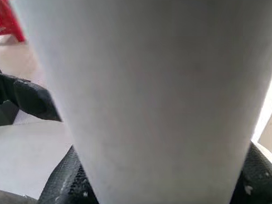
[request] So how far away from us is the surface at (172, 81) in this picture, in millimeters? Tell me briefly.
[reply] Measured from the camera, the surface at (172, 81) is 44 millimeters away.
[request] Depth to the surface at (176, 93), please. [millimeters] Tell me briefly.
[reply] Along the camera's viewing axis, the surface at (176, 93) is 45 millimeters out.
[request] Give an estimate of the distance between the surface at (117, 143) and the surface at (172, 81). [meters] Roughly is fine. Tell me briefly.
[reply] The real-world distance between the surface at (117, 143) and the surface at (172, 81) is approximately 0.02 meters.
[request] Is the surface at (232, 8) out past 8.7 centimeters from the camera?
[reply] No
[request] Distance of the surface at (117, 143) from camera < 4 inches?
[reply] Yes
